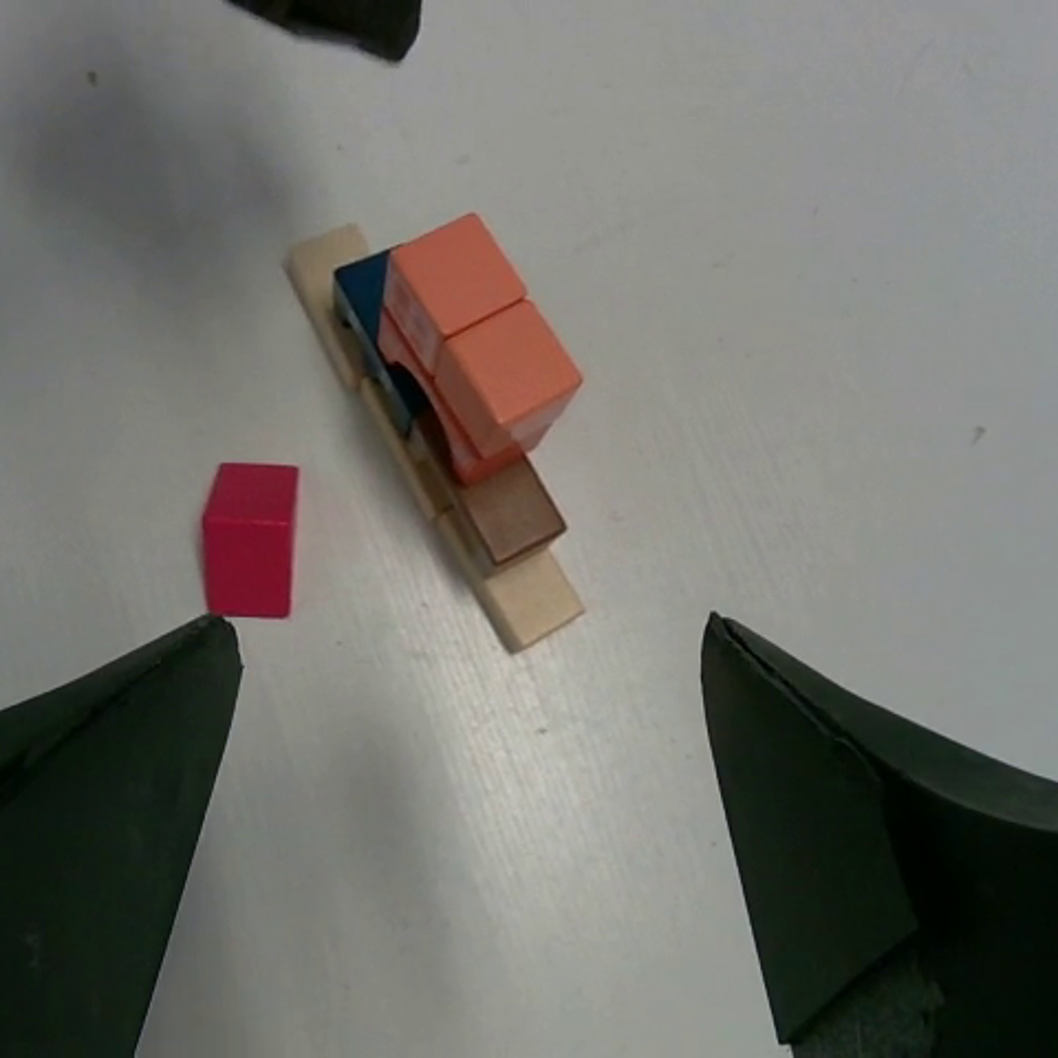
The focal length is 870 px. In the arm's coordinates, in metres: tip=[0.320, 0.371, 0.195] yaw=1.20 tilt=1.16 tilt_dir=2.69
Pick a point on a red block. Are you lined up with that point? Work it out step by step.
Red block: at (247, 523)
Spot straight below the gripper: (396, 710)
Offset right in the picture ≈ -0.055 m
Offset up in the picture ≈ 0.059 m
Picture right, in the arm's axes = (cos(yaw), sin(yaw)) = (cos(1.20), sin(1.20)) = (0.362, 0.932)
Picture up, in the arm's axes = (-sin(yaw), cos(yaw)) = (-0.932, 0.362)
Move = offset right * picture right + offset up * picture up = -0.055 * (0.362, 0.932) + 0.059 * (-0.932, 0.362) = (-0.075, -0.030) m
Target = tip + move = (0.320, 0.371) + (-0.075, -0.030) = (0.245, 0.341) m
Distance to move = sqrt((-0.075)^2 + (-0.030)^2) = 0.081 m
Lined up (within 0.02 m)? 0.081 >= 0.02, so no
